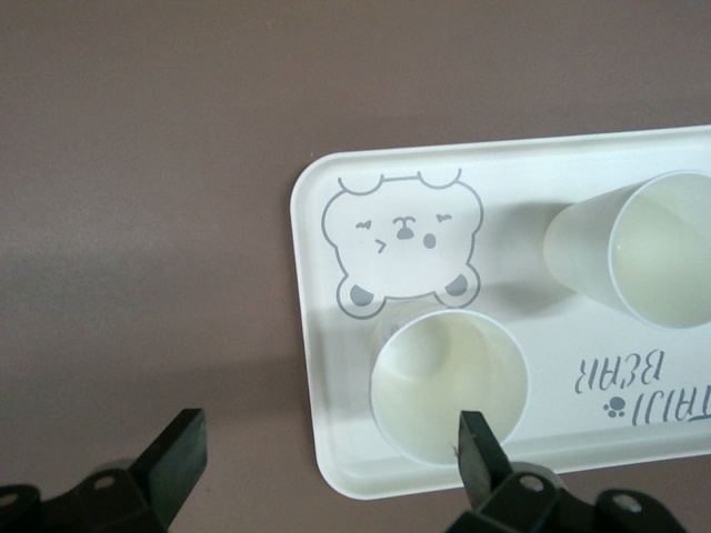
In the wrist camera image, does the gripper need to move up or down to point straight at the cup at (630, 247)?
Up.

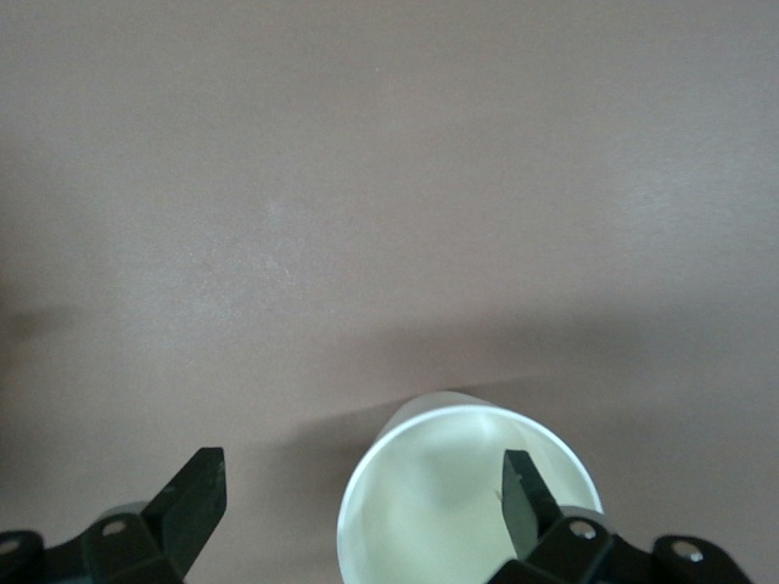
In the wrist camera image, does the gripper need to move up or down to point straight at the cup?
Down.

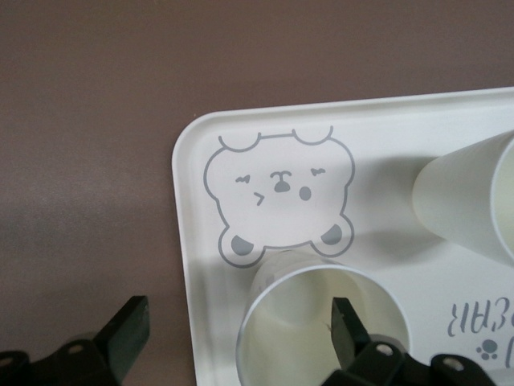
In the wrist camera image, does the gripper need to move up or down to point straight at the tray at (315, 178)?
Up.

